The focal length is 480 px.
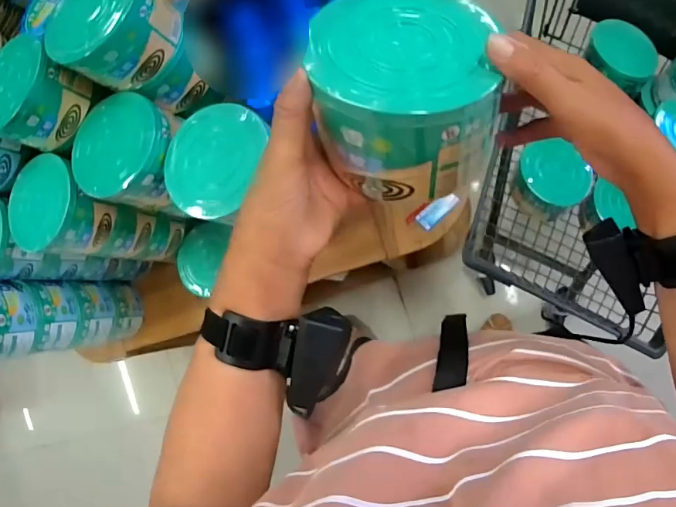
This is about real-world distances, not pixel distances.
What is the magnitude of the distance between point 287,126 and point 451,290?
1.07 metres

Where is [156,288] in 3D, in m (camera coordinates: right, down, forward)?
(-0.389, 0.068, 0.967)

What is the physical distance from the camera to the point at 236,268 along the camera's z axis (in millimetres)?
315

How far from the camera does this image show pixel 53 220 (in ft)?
1.80

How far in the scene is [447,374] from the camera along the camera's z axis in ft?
1.12

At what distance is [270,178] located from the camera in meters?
0.30

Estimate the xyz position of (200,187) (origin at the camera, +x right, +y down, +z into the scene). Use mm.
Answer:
(-156, -78, 527)

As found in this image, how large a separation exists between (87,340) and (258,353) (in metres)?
0.65

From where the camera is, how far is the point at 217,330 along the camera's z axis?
1.044 ft

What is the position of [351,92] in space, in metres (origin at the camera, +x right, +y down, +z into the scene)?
(0.008, -0.096, 0.273)

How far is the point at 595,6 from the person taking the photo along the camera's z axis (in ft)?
2.44

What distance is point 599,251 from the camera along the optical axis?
0.31 metres

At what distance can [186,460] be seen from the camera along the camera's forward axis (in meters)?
0.30

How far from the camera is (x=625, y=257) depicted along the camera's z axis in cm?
29.6
